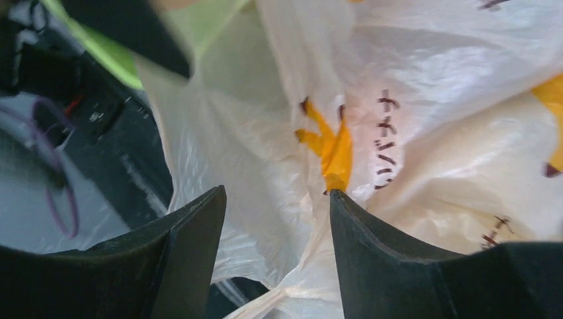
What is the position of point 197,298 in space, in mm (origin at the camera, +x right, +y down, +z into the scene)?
(-33, 52, 106)

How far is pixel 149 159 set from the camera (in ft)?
1.130

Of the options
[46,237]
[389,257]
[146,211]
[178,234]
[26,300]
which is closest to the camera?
[26,300]

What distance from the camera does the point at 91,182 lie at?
375mm

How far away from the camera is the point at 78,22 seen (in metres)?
0.139

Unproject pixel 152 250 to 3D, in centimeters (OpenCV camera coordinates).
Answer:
(-3.4, 2.3, 7.1)

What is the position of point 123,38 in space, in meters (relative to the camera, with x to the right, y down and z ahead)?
(-0.078, -0.057, 0.136)

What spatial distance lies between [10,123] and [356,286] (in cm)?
55.0

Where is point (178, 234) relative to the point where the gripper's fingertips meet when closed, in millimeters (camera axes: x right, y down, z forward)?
(-27, 4, -62)

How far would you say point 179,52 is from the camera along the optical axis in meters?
0.132

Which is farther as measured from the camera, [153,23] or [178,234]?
[153,23]

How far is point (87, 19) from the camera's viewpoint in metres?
0.136

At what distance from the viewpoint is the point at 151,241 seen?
77 mm

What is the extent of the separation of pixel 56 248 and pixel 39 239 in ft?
0.124

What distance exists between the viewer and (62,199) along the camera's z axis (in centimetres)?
39.0

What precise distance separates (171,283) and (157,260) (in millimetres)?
13

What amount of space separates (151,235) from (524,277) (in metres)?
0.084

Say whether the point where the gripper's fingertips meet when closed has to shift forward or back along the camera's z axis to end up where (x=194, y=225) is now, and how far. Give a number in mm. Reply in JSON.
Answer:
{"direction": "back", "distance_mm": 48}

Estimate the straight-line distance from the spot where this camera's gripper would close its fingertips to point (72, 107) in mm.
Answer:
384

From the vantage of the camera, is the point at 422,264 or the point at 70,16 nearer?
the point at 422,264

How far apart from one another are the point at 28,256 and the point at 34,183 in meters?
0.491

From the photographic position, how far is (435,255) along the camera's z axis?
0.064 m

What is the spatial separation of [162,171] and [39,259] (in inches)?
12.36

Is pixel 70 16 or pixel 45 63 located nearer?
pixel 70 16

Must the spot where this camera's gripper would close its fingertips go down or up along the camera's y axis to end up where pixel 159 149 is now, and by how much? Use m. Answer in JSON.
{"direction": "up", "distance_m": 0.029}

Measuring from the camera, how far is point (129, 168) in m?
0.354

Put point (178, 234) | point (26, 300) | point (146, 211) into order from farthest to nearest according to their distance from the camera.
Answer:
1. point (146, 211)
2. point (178, 234)
3. point (26, 300)
